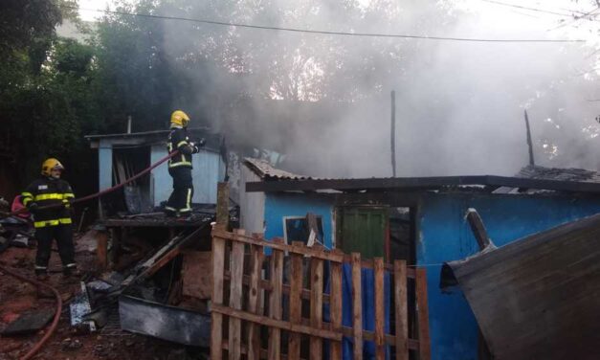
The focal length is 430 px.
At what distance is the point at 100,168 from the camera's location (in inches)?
480

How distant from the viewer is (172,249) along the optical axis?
654cm

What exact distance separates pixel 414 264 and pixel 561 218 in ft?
7.19

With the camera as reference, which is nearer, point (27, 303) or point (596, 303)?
point (596, 303)

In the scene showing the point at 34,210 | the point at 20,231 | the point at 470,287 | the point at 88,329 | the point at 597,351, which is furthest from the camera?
the point at 20,231

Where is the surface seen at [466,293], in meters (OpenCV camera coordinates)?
(1.16, 0.79, 3.00)

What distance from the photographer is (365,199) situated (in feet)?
19.2

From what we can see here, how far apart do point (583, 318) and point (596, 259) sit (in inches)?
18.4

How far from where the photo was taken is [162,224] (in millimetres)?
7688

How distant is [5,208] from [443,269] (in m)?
10.8

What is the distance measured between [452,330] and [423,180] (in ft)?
6.49

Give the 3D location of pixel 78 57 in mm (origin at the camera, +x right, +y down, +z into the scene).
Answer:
(-8166, -4507, 15883)

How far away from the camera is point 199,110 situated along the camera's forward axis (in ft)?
51.5

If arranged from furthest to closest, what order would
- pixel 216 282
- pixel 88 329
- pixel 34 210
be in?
1. pixel 34 210
2. pixel 88 329
3. pixel 216 282

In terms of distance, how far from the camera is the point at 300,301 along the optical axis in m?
3.58

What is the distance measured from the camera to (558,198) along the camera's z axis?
5.95 metres

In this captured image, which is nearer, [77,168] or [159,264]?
[159,264]

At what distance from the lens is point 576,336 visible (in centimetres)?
238

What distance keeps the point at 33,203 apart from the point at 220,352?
4.73 metres

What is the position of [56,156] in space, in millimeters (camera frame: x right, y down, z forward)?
(-7888, -761, 13953)

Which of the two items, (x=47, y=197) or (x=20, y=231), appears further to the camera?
(x=20, y=231)

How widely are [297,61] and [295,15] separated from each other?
1.59m

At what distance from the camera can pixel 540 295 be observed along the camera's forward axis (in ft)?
8.78
